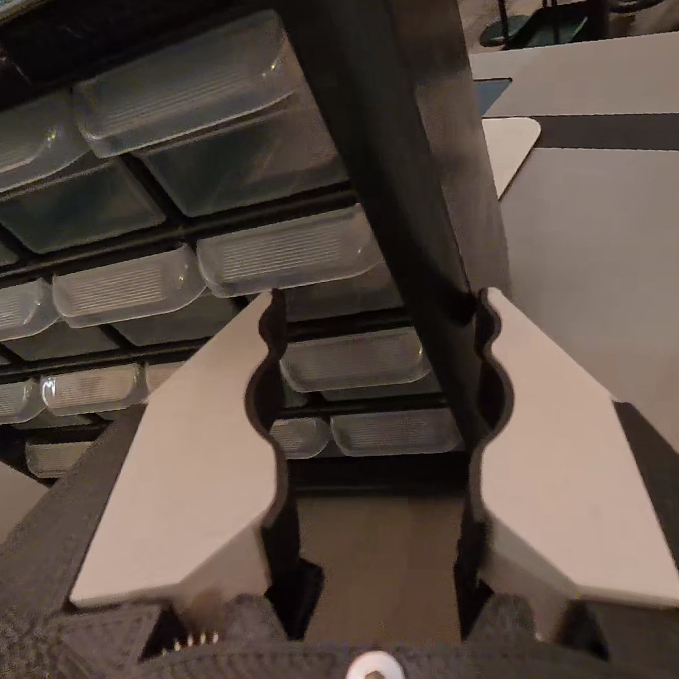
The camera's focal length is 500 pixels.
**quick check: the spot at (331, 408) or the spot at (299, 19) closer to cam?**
The spot at (299, 19).

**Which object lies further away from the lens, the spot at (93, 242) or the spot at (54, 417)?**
The spot at (54, 417).

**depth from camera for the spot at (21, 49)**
10.2 centimetres.

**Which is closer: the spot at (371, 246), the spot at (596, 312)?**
The spot at (371, 246).

